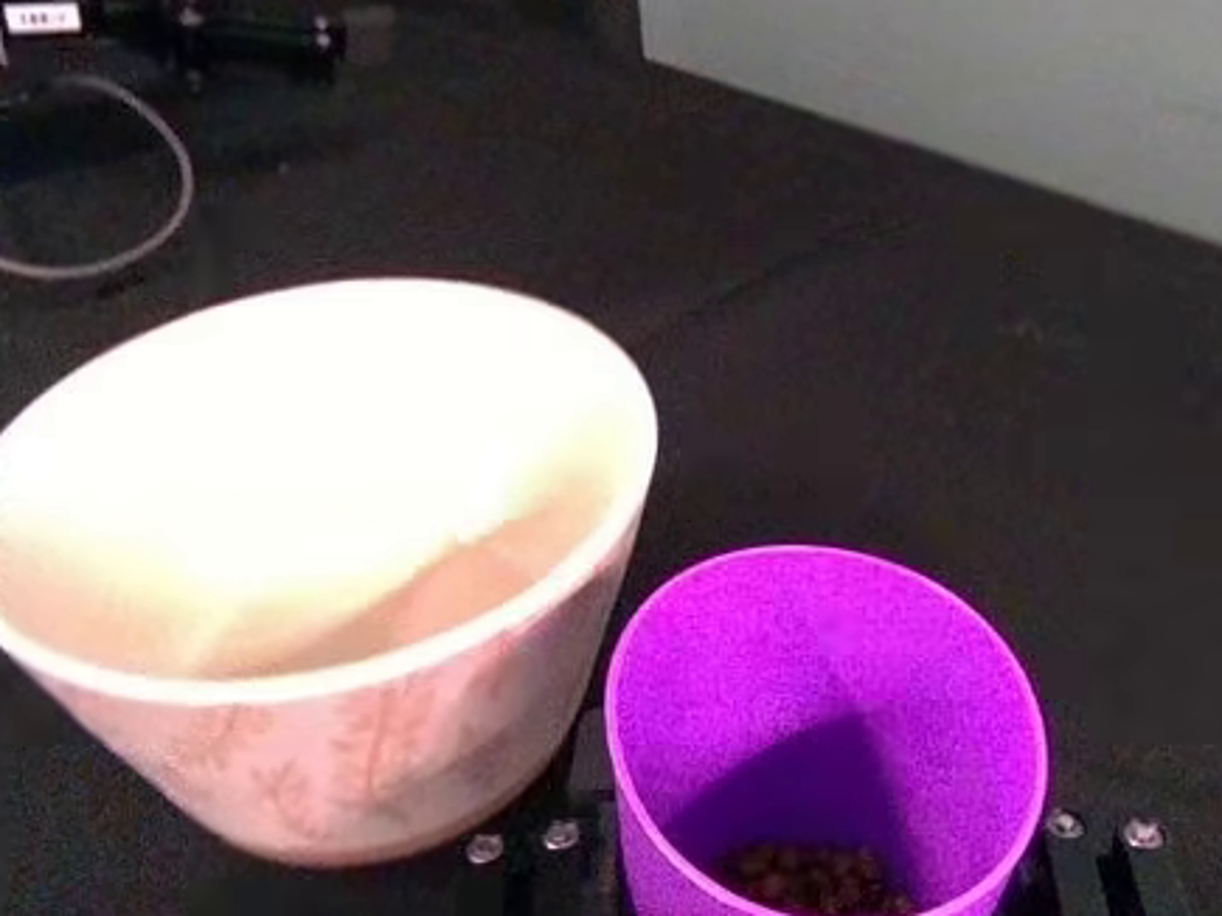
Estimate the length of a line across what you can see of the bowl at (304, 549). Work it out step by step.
Actual span ≈ 12.9 cm
Edge pixels: (131, 765), (531, 298)
Apparent span = sqrt((531 - 131)^2 + (765 - 298)^2) = 615 px
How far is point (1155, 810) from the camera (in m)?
0.243
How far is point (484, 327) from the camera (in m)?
0.274
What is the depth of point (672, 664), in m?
0.159
